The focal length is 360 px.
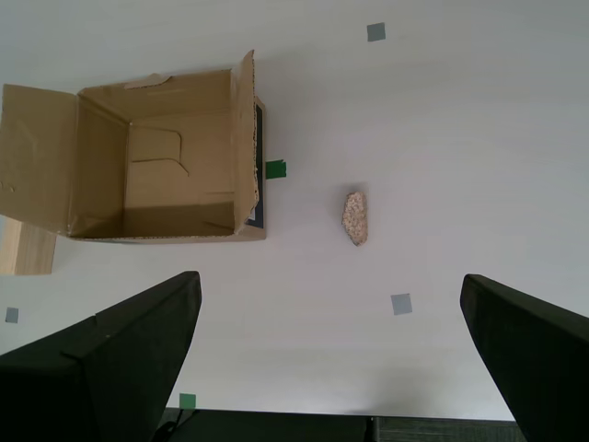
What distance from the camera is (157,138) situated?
22.01 inches

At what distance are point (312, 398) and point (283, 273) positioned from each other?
0.170 m

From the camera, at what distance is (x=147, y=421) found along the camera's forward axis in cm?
7.7

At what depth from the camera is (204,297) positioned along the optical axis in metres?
0.521

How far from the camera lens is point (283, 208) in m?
0.511

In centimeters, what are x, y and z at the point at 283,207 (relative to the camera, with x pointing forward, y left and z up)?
(51.1, 2.5, 2.4)

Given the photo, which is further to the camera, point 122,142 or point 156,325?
point 122,142

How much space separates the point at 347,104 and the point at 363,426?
1.446 feet

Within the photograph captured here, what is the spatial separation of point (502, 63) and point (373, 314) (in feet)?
1.236

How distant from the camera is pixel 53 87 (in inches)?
24.29

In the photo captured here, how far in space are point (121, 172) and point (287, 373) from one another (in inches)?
15.54

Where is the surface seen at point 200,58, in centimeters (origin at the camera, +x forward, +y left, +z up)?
(56.4, 16.2, 26.6)

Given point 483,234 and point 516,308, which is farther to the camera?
point 483,234

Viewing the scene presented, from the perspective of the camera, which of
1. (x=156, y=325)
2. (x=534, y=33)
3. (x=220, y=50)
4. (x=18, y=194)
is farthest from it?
(x=220, y=50)

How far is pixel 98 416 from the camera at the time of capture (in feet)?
0.200

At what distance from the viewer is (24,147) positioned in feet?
1.390

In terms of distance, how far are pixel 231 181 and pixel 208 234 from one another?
84 millimetres

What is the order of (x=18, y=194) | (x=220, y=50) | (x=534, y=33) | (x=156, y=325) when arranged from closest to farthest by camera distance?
1. (x=156, y=325)
2. (x=18, y=194)
3. (x=534, y=33)
4. (x=220, y=50)

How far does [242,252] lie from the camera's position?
20.35 inches

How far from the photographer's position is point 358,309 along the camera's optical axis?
472mm

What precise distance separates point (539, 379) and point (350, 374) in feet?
1.383

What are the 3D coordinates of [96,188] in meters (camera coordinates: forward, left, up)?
(0.503, 0.293, 0.052)

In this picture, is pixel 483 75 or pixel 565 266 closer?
pixel 565 266
